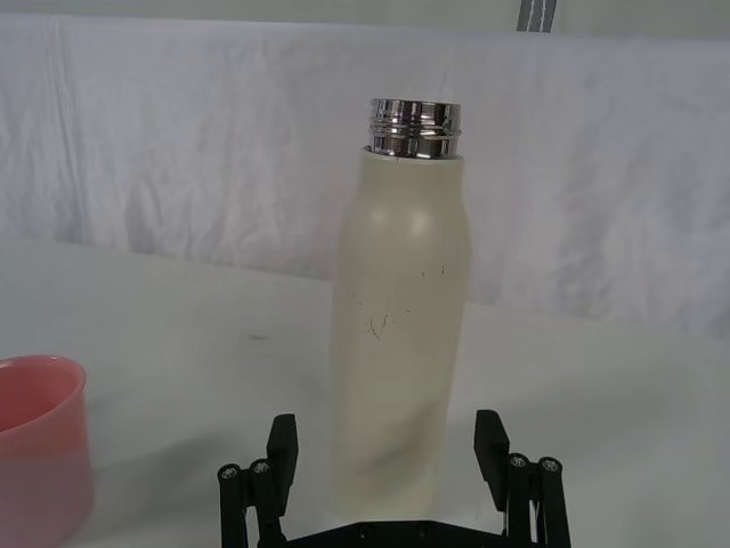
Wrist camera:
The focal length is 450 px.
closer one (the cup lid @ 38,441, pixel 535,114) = cup lid @ 38,441
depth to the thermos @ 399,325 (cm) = 19.4
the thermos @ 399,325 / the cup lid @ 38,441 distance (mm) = 175
